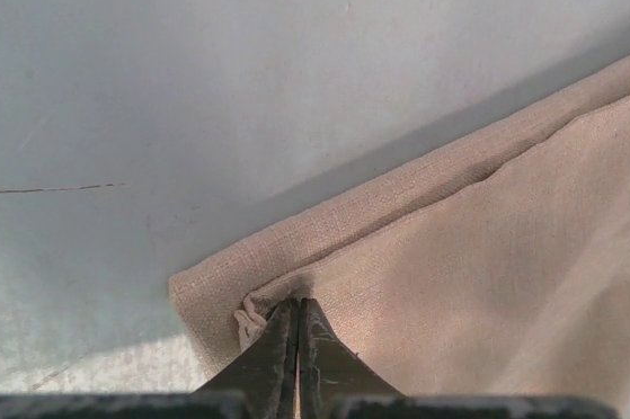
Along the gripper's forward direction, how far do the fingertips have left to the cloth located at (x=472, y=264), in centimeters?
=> approx. 3.3 centimeters
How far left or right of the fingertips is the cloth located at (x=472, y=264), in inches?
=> 2.6 inches right
